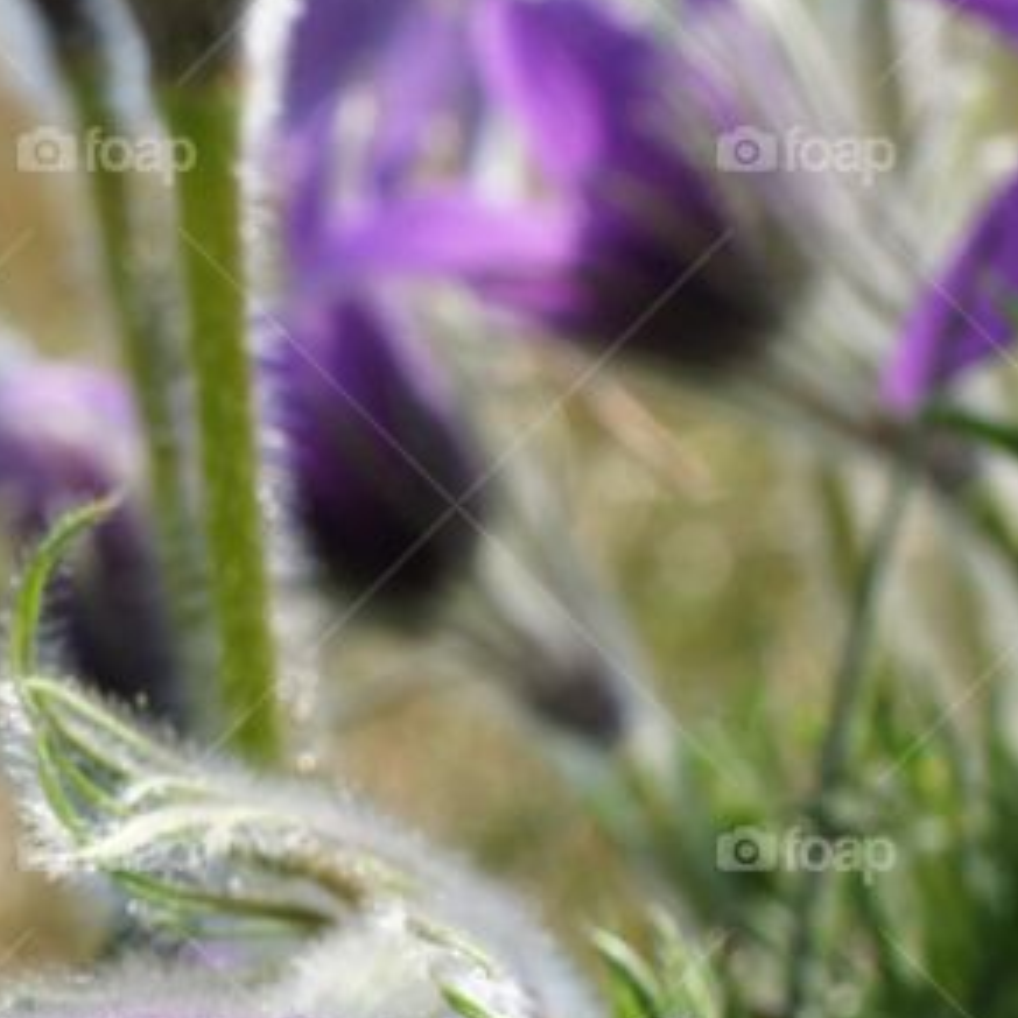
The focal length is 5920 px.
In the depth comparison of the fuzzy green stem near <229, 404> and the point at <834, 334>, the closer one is the fuzzy green stem near <229, 404>.
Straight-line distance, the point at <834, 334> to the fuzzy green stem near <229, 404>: 9.7 cm.
